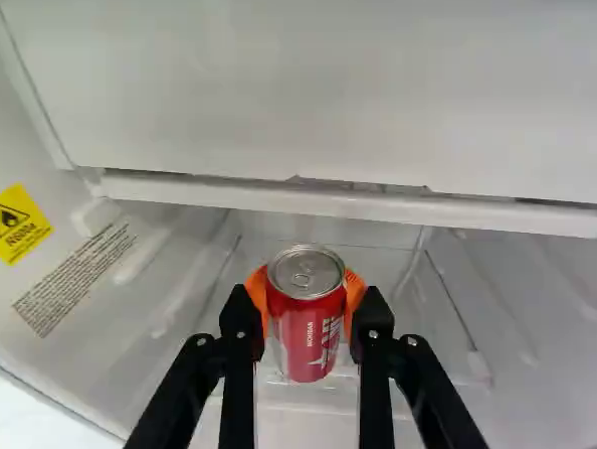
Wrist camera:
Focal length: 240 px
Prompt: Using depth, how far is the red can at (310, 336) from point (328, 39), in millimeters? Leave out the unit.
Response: 169

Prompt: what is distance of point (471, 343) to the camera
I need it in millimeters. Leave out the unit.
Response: 316

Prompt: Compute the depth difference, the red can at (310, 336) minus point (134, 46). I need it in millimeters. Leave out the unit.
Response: 65

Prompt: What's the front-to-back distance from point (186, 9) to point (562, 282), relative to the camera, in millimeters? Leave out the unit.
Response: 114

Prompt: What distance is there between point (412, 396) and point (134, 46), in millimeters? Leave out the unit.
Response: 198

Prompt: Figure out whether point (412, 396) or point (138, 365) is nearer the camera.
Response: point (412, 396)

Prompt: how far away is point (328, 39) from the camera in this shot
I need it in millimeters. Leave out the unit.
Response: 96

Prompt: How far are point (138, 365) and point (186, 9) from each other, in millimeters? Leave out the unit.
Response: 271

